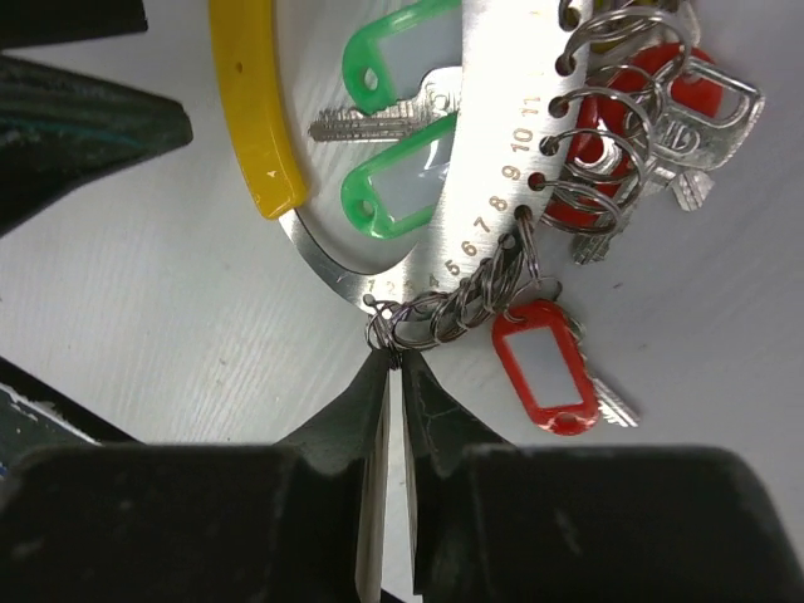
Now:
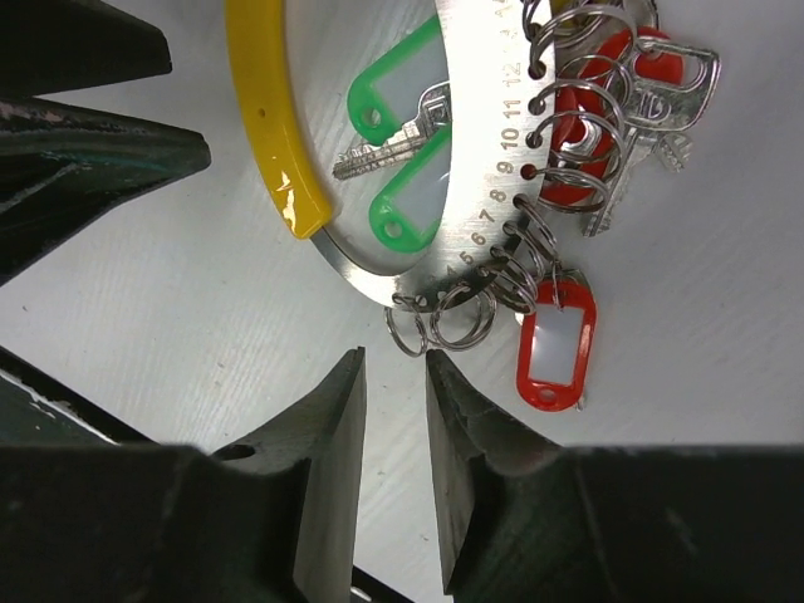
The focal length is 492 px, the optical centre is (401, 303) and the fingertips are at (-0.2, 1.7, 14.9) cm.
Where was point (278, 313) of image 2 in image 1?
[290, 303]
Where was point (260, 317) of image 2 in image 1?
[268, 307]
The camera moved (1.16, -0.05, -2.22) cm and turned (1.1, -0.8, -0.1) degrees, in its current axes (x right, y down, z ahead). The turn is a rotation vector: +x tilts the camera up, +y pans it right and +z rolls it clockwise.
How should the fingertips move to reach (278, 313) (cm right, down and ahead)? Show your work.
In image 1: (290, 303)
Lens distortion: small
Corrected for the turn = (290, 303) rotated by (-1.1, 0.8, 0.1) degrees = (297, 312)
Parallax in x = 297 - 278 = 19 px
Pixels from centre = 297 - 401 = -104 px
Depth = (focal length * move right - pixels from centre * move ahead) / parallax = (492 * 1.16 - (-104) * (-2.22)) / 19 = (570.72 - 230.88) / 19 = 339.84 / 19 = 17.9 cm
Right of the camera = (x - centre x) * depth / focal length = (278 - 401) * 17.9 / 492 = -4.5 cm
Down from the camera = (y - centre y) * depth / focal length = (313 - 303) * 17.9 / 492 = 0.4 cm
Offset = (right, down, depth) - fingertips = (-4.5, 0.4, 17.9) - (-0.2, 1.7, 14.9) = (-4.3, -1.3, 3.0) cm
Between the fingers? no
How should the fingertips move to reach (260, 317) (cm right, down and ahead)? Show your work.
In image 1: (268, 307)
Lens distortion: small
Corrected for the turn = (268, 307) rotated by (-1.1, 0.8, 0.1) degrees = (275, 316)
Parallax in x = 275 - 260 = 15 px
Pixels from centre = 275 - 401 = -126 px
Depth = (focal length * move right - pixels from centre * move ahead) / parallax = (492 * 1.16 - (-126) * (-2.22)) / 15 = (570.72 - 279.72) / 15 = 291 / 15 = 19.4 cm
Right of the camera = (x - centre x) * depth / focal length = (260 - 401) * 19.4 / 492 = -5.6 cm
Down from the camera = (y - centre y) * depth / focal length = (317 - 303) * 19.4 / 492 = 0.6 cm
Offset = (right, down, depth) - fingertips = (-5.6, 0.6, 19.4) - (-0.2, 1.7, 14.9) = (-5.4, -1.1, 4.5) cm
Between the fingers? no
